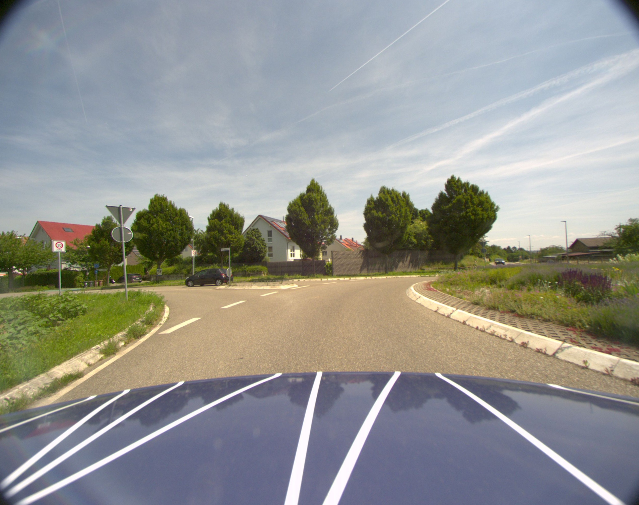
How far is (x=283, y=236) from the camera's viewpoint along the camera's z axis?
38.6 m

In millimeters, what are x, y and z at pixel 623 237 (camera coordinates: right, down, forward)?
(52888, -2612, 39996)

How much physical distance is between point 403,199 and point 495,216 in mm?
10086

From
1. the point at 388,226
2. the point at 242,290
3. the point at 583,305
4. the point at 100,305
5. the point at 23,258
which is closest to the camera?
the point at 583,305

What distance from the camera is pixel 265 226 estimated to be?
4008cm

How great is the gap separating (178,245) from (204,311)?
66.8 feet

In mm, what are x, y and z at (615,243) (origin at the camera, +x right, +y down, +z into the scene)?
(57425, -1743, 44548)

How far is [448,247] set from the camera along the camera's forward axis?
26.4 metres

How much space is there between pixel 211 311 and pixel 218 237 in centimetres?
1704

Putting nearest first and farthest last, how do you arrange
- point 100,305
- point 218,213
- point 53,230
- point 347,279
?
point 100,305 < point 347,279 < point 218,213 < point 53,230

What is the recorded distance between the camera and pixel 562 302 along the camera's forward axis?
4775mm

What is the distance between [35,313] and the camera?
10777 mm

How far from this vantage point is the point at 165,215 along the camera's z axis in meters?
25.0

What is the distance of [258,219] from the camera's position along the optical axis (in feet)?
132

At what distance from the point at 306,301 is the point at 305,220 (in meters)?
12.4

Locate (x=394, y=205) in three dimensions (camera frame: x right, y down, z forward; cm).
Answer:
(732, -457, 2264)

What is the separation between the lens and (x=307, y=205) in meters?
21.2

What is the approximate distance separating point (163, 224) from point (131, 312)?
68.3 feet

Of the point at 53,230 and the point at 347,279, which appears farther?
the point at 53,230

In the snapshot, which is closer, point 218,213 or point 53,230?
point 218,213

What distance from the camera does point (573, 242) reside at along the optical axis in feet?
218

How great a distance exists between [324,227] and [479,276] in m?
13.4

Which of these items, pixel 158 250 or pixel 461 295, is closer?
pixel 461 295
